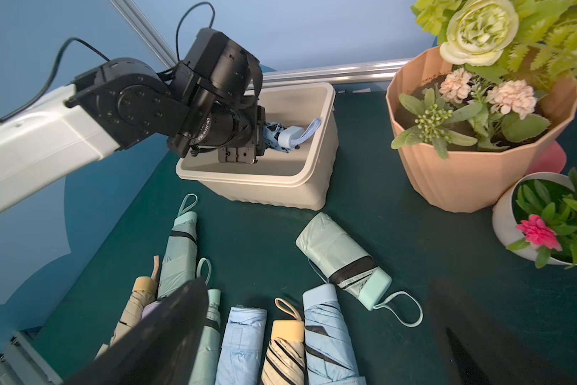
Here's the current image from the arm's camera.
* **the cream-beige storage box at x=267, y=184 from gripper fingertips:** 299 millimetres.
* **lens-to-mint umbrella at x=341, y=259 distance:** 381 millimetres.
* **range to the ribbed peach flower pot at x=470, y=177 from gripper tips:** 264 millimetres.
* **the small white pot at x=505, y=222 L/R of the gripper:** Right.
* **fingertip-to-folded blue umbrella at x=289, y=136 distance:** 316 millimetres.
